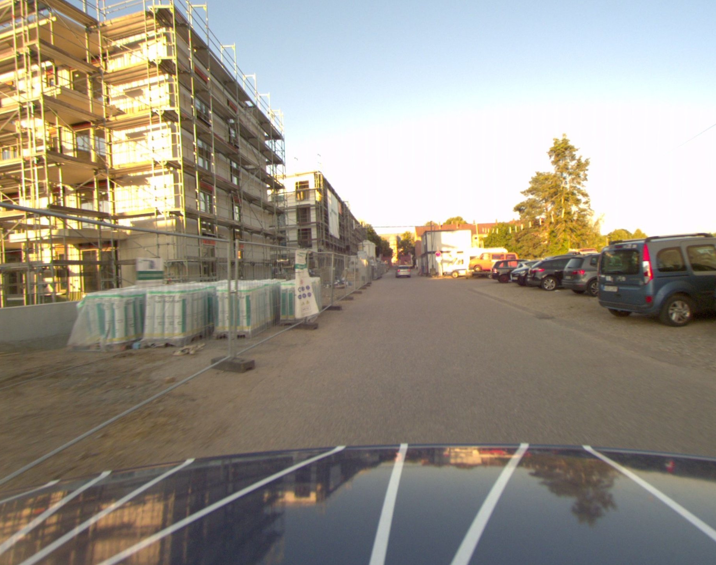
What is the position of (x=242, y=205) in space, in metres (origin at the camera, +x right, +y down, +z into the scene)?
(-7.09, -4.95, 23.74)

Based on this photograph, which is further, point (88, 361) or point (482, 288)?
point (482, 288)

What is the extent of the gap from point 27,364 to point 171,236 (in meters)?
9.73

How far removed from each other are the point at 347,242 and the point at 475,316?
52.3 metres

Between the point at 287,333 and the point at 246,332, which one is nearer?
the point at 246,332

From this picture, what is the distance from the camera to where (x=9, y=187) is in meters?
18.8

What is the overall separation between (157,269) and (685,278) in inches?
736

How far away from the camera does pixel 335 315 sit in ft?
39.3

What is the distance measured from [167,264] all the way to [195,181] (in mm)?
3675

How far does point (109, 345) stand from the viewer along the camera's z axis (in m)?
7.49

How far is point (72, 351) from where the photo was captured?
9.53m

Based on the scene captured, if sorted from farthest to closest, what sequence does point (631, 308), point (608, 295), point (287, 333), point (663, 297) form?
point (287, 333)
point (608, 295)
point (631, 308)
point (663, 297)

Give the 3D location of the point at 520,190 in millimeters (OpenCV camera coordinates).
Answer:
(29759, -16730, 60465)

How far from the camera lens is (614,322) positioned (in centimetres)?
774

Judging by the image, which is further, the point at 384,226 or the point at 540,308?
the point at 384,226

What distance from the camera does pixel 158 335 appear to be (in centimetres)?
762

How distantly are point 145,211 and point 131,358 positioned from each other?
11814mm

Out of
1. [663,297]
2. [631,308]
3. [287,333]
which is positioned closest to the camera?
[663,297]

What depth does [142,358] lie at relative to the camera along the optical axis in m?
7.58

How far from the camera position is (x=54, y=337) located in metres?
9.22

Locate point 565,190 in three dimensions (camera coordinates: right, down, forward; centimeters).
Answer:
(2951, -1302, 4623)

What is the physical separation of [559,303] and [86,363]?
12503 millimetres

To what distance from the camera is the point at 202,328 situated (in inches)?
334
